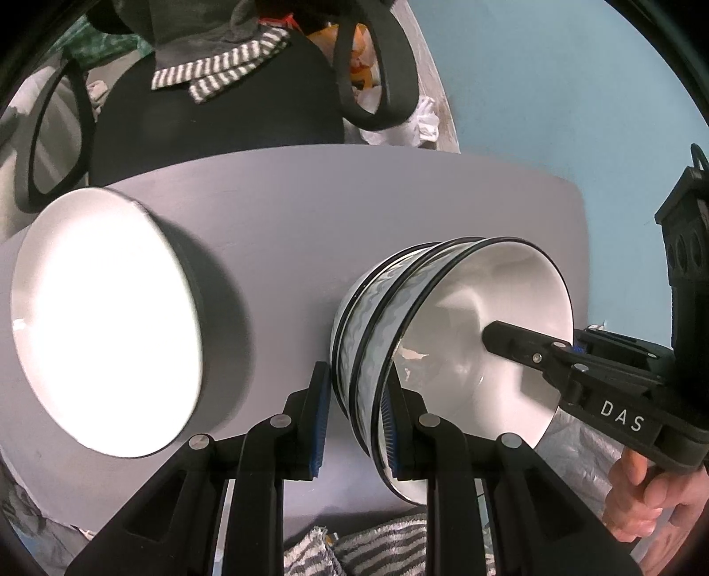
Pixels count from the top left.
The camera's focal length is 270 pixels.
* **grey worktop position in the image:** 274,213
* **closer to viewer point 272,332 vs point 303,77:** point 272,332
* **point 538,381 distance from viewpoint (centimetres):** 11.0
